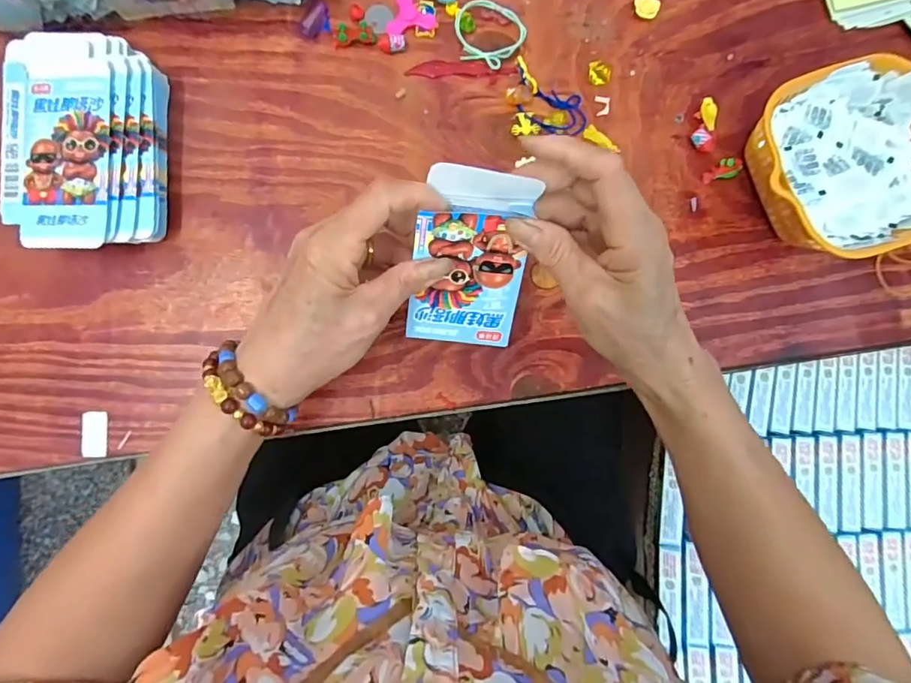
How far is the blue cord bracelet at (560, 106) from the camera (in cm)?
41.5
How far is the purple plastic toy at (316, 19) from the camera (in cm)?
41.3
